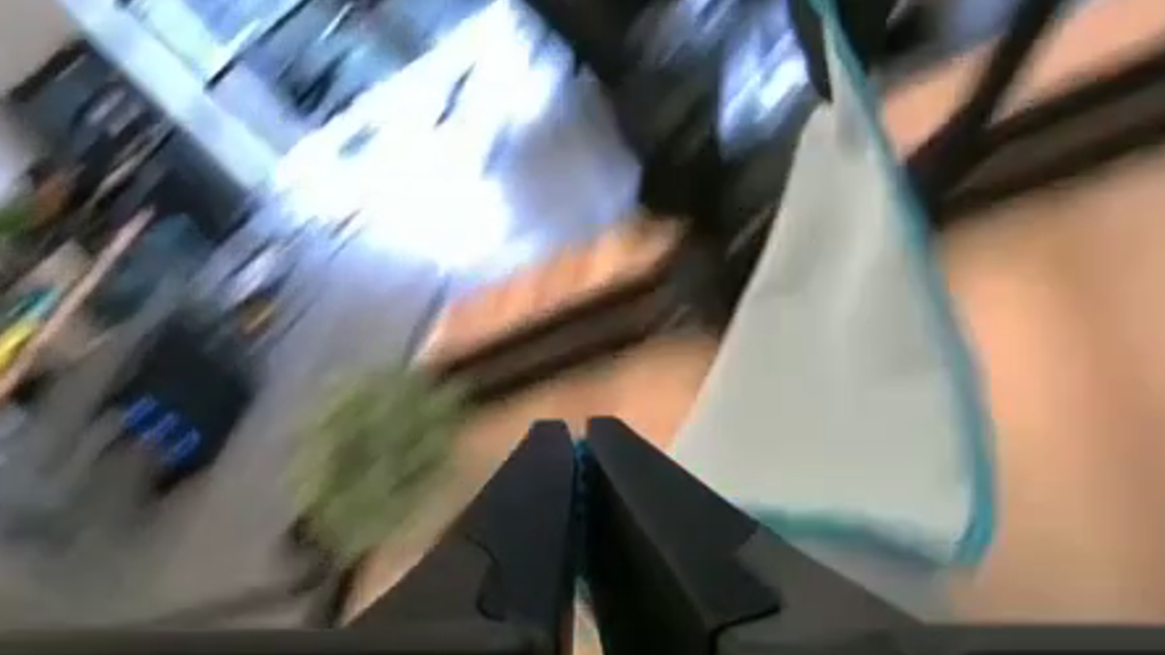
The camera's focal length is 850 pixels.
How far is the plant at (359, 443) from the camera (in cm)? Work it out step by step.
Real size ≈ 10.3 cm
Edges: (320, 409), (423, 498)
Size in the image = √((423 - 320)² + (498 - 409)²) = 136 px
Distance from the camera = focal length × real size / size in the image = 850 × 10.3 / 136 = 64.4 cm
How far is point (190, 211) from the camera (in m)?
4.072
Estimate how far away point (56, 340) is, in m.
3.446
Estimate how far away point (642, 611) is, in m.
0.076
